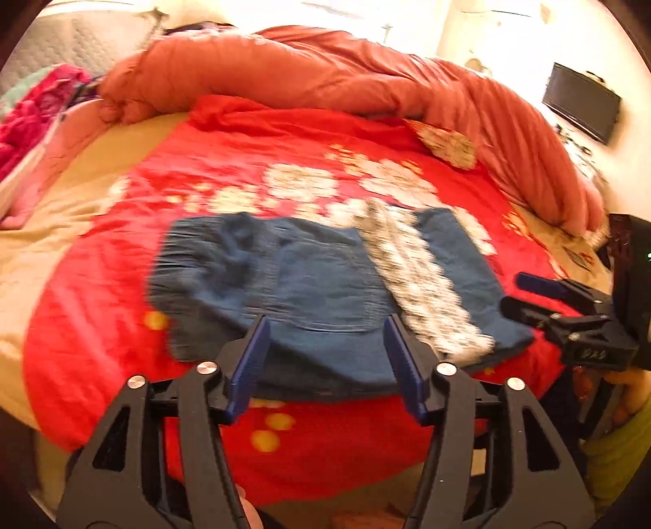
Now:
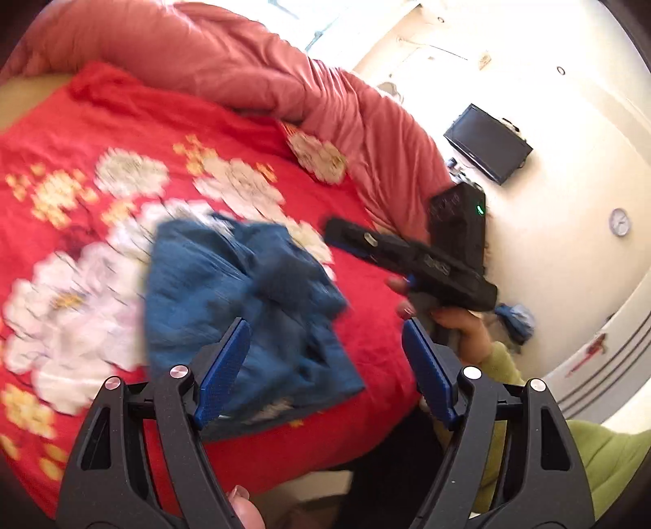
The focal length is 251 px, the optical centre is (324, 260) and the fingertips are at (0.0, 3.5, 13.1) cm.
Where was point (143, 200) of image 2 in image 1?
[323, 201]
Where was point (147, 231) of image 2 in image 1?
[341, 224]
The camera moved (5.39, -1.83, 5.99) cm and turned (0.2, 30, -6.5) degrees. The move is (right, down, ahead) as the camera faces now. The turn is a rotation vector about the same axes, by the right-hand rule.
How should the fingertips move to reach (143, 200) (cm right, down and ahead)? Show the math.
Same point in image 1: (323, 201)
Lens distortion: too large to triangulate
Estimated depth: about 23.5 cm
Right of the camera: about -21.6 cm
Down from the camera: about -7.1 cm
Offset = (right, down, depth) - fingertips = (-21.6, -7.1, 23.5) - (0.0, 3.5, 13.1) = (-21.6, -10.6, 10.4) cm
Would the fingertips close on that exact spot? no
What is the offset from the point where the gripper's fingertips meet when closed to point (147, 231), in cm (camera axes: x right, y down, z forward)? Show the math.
Same point in image 1: (341, 224)
Lens distortion: too large to triangulate
Estimated depth: about 21.3 cm
Right of the camera: about -18.4 cm
Down from the camera: about -2.9 cm
Offset = (right, down, depth) - fingertips = (-18.4, -2.9, 21.3) - (0.0, 3.5, 13.1) = (-18.4, -6.4, 8.2) cm
Would the fingertips close on that exact spot? no
